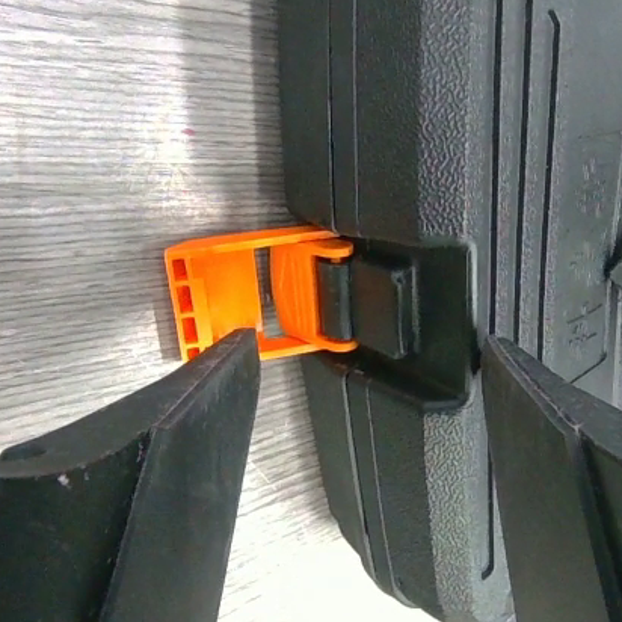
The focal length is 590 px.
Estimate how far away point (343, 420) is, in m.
0.178
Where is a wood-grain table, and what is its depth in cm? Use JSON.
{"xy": [44, 109], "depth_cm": 13.3}
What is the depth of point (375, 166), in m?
0.140
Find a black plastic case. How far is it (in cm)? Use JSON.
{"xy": [497, 94], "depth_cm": 13.7}
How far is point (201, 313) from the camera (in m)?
0.159
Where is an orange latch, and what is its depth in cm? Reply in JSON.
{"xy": [228, 298], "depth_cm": 16.5}
